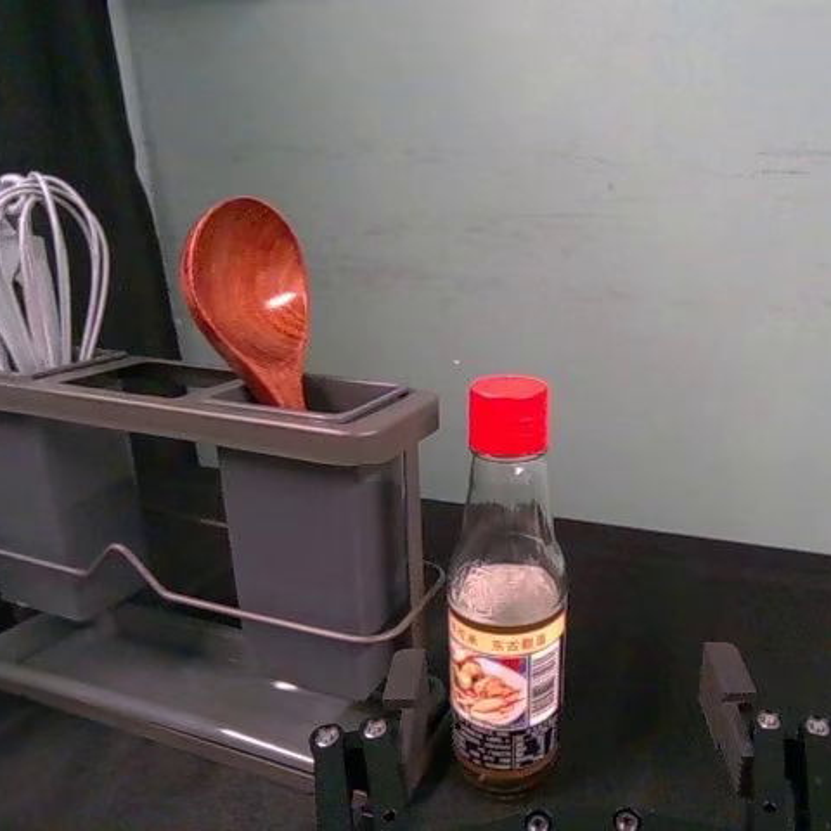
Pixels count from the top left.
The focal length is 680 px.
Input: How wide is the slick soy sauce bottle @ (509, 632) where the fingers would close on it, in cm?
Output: ~4.3 centimeters
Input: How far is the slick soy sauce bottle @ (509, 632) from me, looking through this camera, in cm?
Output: ~24.7 centimeters
